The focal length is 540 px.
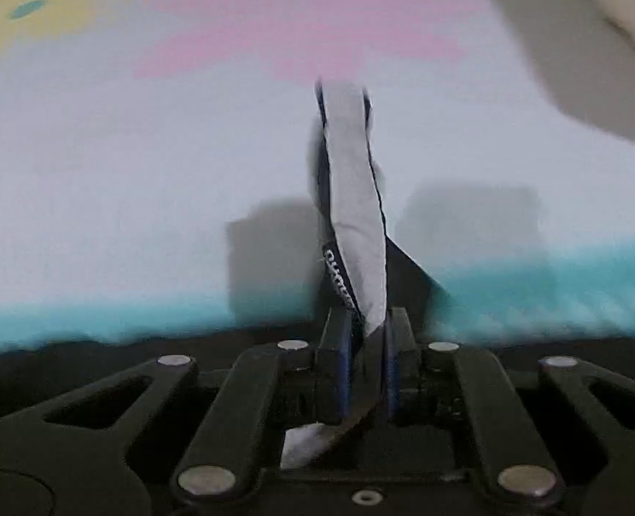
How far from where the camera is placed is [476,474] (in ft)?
0.206

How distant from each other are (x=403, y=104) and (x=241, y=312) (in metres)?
0.193

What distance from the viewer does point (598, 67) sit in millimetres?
398

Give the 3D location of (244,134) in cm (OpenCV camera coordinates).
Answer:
(-5.1, -8.3, 37.1)

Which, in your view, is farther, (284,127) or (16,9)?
(16,9)

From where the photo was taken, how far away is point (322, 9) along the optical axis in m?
0.493

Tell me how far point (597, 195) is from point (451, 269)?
0.116m

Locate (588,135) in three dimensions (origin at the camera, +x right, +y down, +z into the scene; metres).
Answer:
(0.189, -0.084, 0.348)

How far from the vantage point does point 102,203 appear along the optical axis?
341mm

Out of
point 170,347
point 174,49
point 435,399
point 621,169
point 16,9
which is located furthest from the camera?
point 16,9

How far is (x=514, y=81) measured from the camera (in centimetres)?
39.3

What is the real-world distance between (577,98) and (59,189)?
1.260 ft

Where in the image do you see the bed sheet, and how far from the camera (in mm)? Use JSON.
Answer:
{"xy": [73, 127], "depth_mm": 400}

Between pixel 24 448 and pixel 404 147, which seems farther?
pixel 404 147

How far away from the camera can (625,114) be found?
36.0 centimetres

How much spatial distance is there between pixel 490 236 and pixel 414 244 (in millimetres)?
44

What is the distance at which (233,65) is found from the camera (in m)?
0.428

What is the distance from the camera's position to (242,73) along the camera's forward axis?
0.419m
